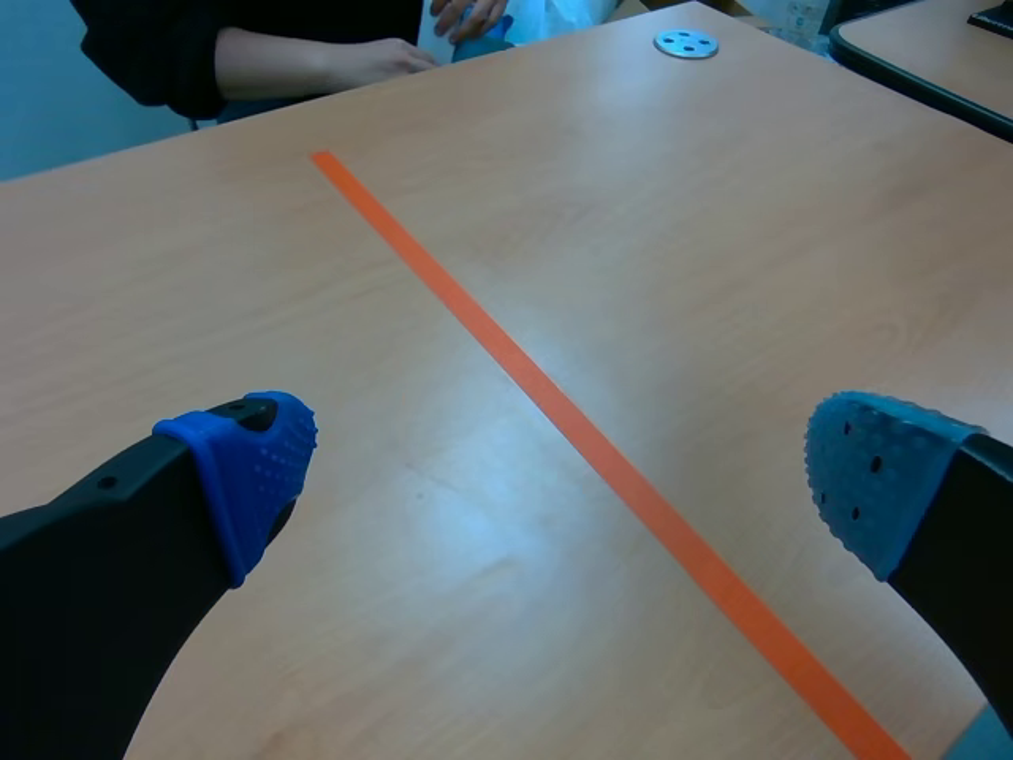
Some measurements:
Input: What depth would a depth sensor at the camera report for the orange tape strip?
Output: 286 mm
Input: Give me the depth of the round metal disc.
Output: 743 mm
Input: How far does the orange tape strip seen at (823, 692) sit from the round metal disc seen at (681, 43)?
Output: 726 mm
